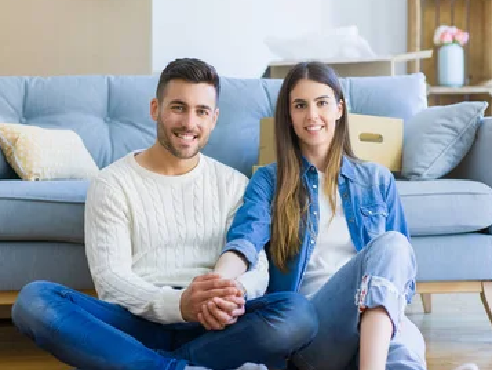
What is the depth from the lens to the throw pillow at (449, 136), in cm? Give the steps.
Edges: (404, 123), (480, 123)
Physical span parallel to the image plane ≈ 22.4 cm
Span in pixels = 480 - 404 = 76 px
Focal length ≈ 930 px
Distance from the camera = focal length × physical span / span in pixels = 930 × 22.4 / 76 = 274.1 cm
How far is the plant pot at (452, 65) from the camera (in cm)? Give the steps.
Edges: (450, 43), (451, 87)
Physical span parallel to the image plane ≈ 21.5 cm
Span in pixels = √((451 - 450)² + (87 - 43)²) = 44 px
Distance from the camera = focal length × physical span / span in pixels = 930 × 21.5 / 44 = 454.4 cm
